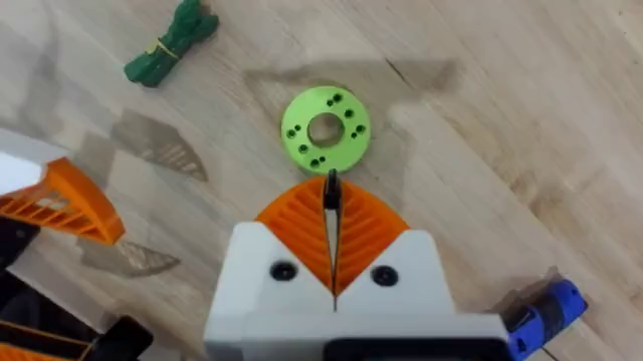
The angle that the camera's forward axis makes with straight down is 16 deg.
